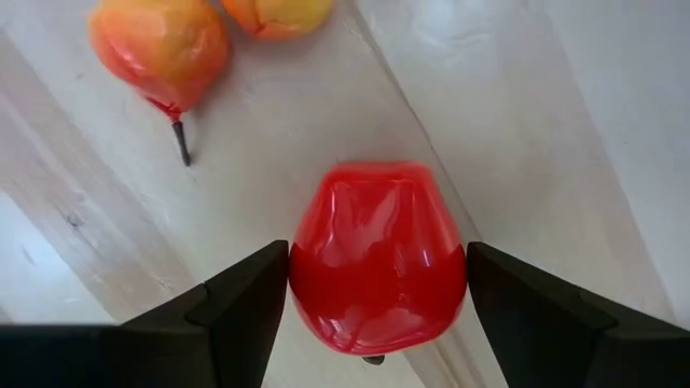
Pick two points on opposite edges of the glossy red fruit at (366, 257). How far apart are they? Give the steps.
Physical span ≈ 5.0 cm
Endpoints: (289, 280), (457, 232)
Span in the image = sqrt((457 - 289)^2 + (280 - 232)^2) = 175 px
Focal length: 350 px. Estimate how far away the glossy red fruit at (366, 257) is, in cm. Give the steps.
Distance = focal length * physical span / span in the image = 350 * 5.0 / 175 = 10.0 cm
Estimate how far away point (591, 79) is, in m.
0.100
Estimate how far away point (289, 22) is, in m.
0.083
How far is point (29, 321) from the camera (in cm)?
13.6
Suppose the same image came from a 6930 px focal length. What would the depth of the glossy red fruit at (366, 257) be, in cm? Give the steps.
Distance = focal length * physical span / span in the image = 6930 * 5.0 / 175 = 198.0 cm
